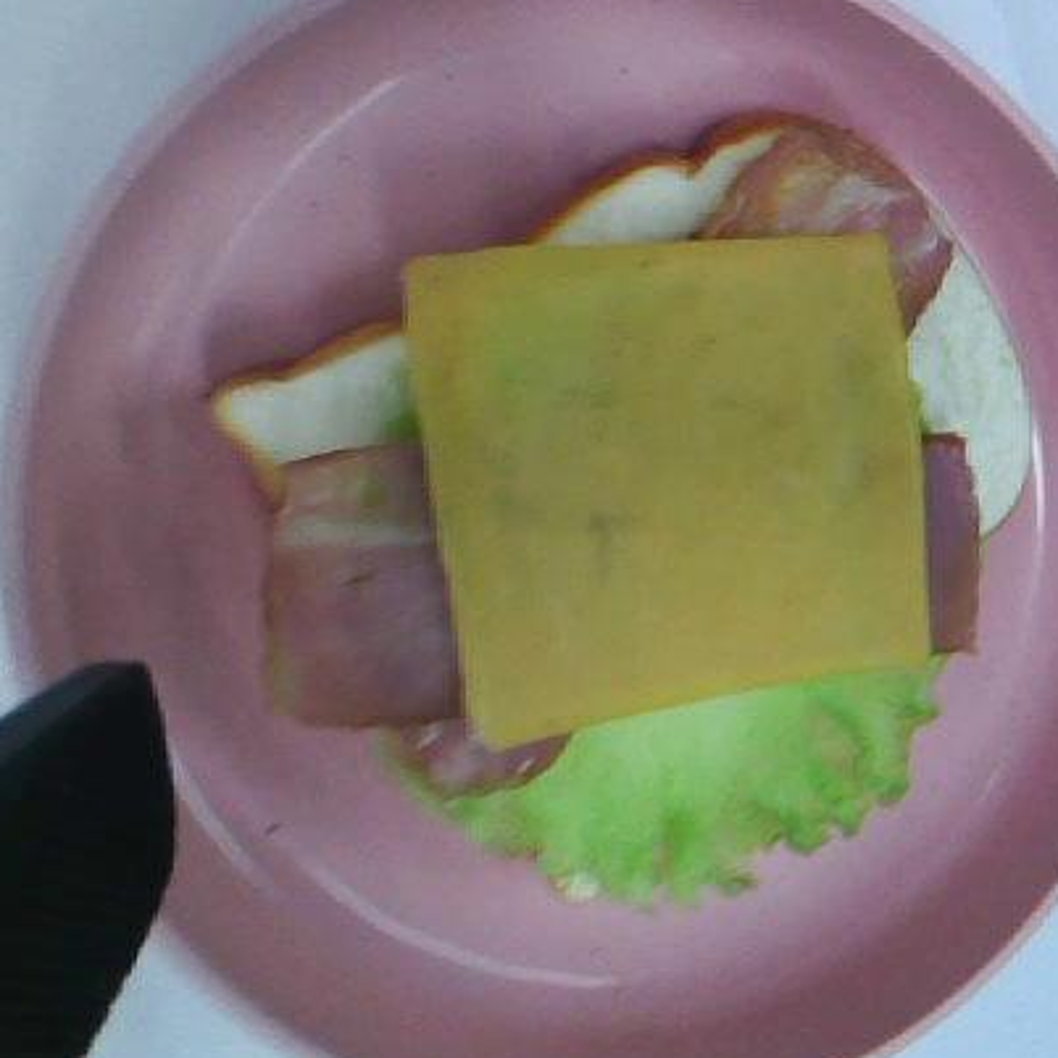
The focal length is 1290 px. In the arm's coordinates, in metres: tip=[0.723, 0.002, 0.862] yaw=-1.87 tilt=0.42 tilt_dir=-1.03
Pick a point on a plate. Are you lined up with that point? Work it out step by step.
Plate: at (435, 101)
Spot straight below the gripper: (516, 572)
Error right in the picture ≈ -0.010 m
Error up in the picture ≈ 0.077 m
Picture right, in the arm's axes = (cos(yaw), sin(yaw)) = (cos(-1.87), sin(-1.87)) = (-0.295, -0.956)
Picture up, in the arm's axes = (-sin(yaw), cos(yaw)) = (0.956, -0.295)
Move = error right × picture right + error up × picture up = -0.010 × (-0.295, -0.956) + 0.077 × (0.956, -0.295) = (0.077, -0.013) m
Target = tip + move = (0.723, 0.002) + (0.077, -0.013) = (0.800, -0.011) m
Length of the move = √(0.077² + (-0.013)²) = 0.078 m
Lined up (within 0.02 m)? 0.078 ≥ 0.02, so no
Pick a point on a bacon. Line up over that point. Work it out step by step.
Bacon: at (819, 180)
Spot straight below the gripper: (516, 572)
Error right in the picture ≈ 0.055 m
Error up in the picture ≈ 0.066 m
Picture right, in the arm's axes = (cos(yaw), sin(yaw)) = (cos(-1.87), sin(-1.87)) = (-0.295, -0.956)
Picture up, in the arm's axes = (-sin(yaw), cos(yaw)) = (0.956, -0.295)
Move = error right × picture right + error up × picture up = 0.055 × (-0.295, -0.956) + 0.066 × (0.956, -0.295) = (0.047, -0.072) m
Target = tip + move = (0.723, 0.002) + (0.047, -0.072) = (0.770, -0.070) m
Length of the move = √(0.047² + (-0.072)²) = 0.086 m
Lined up before moving (within 0.02 m)? 0.086 ≥ 0.02, so no
